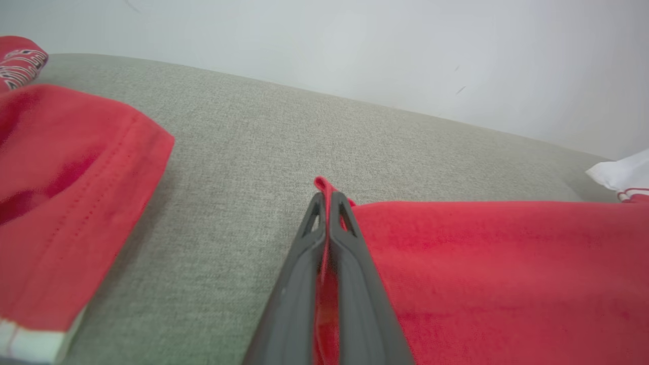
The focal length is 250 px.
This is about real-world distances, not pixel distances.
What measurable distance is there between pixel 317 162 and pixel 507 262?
11.8 centimetres

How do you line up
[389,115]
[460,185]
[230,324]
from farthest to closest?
1. [389,115]
2. [460,185]
3. [230,324]

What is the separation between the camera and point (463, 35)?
1.302ft

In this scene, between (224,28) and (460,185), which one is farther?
(224,28)

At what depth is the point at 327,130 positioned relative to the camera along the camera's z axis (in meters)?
0.20

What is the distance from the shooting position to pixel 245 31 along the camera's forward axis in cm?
36.1

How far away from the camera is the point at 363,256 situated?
7.1 cm

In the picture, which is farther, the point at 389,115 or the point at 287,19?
the point at 287,19

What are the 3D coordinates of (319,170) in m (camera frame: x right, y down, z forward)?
(-0.003, -0.004, 0.160)

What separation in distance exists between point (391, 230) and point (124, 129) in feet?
0.38

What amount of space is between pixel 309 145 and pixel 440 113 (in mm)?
410

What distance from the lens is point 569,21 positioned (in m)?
0.39

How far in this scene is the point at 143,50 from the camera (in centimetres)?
35.9

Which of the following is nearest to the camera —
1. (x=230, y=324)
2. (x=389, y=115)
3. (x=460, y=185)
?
(x=230, y=324)

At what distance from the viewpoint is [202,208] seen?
11.8 cm

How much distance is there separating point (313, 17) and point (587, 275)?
1.323 feet

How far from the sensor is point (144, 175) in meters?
0.09

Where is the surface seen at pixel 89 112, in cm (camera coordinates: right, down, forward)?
(-8.7, -2.3, 8.8)

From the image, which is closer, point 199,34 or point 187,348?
point 187,348

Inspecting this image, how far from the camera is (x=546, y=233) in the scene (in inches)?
5.30

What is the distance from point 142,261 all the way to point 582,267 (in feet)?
0.71

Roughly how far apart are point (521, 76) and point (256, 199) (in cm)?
56.1

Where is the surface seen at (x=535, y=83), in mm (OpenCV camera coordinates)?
(415, -180, 465)
